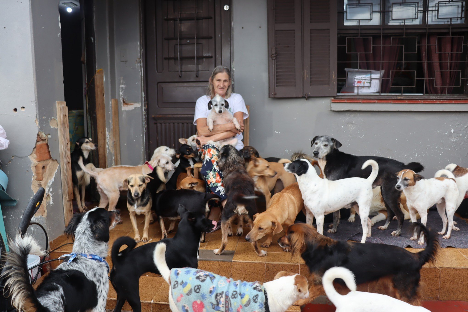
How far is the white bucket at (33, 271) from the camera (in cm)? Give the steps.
Endpoints: (31, 254), (32, 281)
Actual size ≈ 23.8 cm
Apparent size = sqrt((32 - 31)^2 + (281 - 254)^2) = 27 px
Focal length ≈ 370 px
Distance = focal length * actual size / apparent size = 370 * 23.8 / 27 = 326.1 cm
